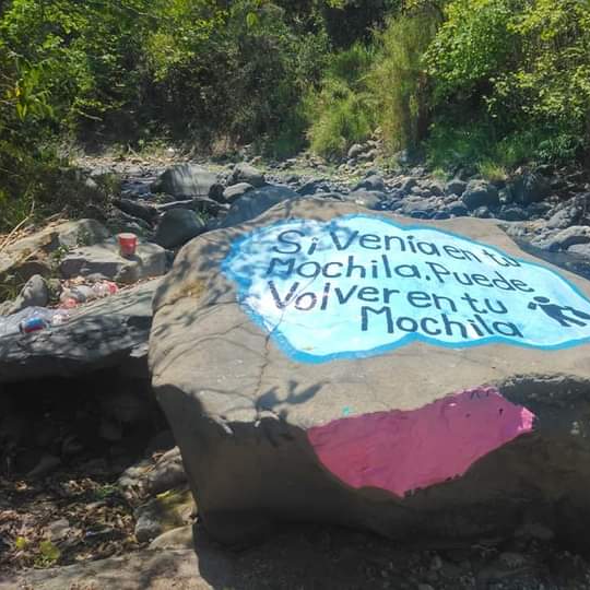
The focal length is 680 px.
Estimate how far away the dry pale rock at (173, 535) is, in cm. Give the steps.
Endpoints: (148, 546), (193, 534)
True size ≈ 18.8 cm
Apparent size = √((193 - 148)² + (546 - 534)²) = 47 px
Depth = focal length × true size / apparent size = 680 × 18.8 / 47 = 272.0 cm
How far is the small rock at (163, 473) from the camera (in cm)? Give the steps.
Endpoints: (144, 485), (184, 470)
True size ≈ 20.9 cm
Apparent size = √((184 - 144)² + (485 - 470)²) = 43 px
Depth = focal length × true size / apparent size = 680 × 20.9 / 43 = 330.5 cm
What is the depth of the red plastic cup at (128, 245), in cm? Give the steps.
Endpoints: (126, 232), (126, 258)
True size ≈ 22.3 cm
Apparent size = 258 - 232 = 26 px
Depth = focal length × true size / apparent size = 680 × 22.3 / 26 = 583.2 cm
